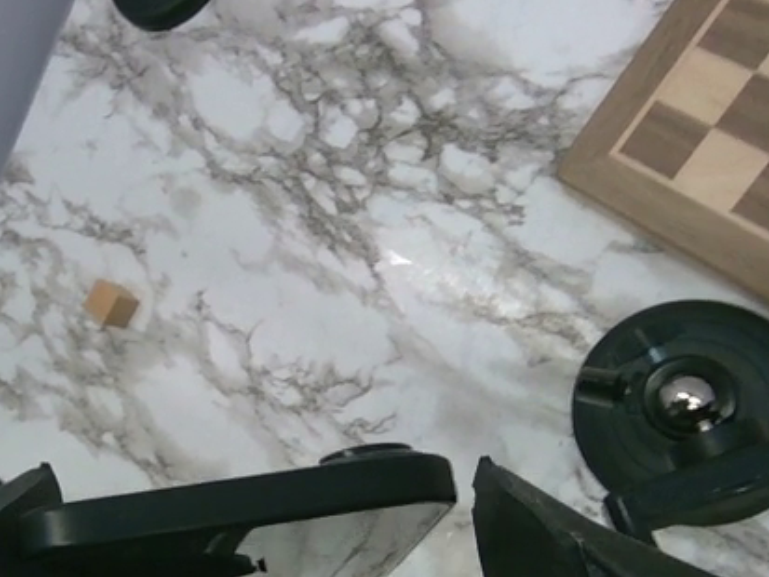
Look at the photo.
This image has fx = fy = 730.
how much further forward from the fingertips to the chessboard seen at [734, 140]
[m] Roughly is fine.

The chessboard seen at [734, 140]: 0.23 meters.

how far left-right is the chessboard seen at [734, 140] relative to the hand
[m] Roughly is fine.

Best guess: 0.22 meters right.

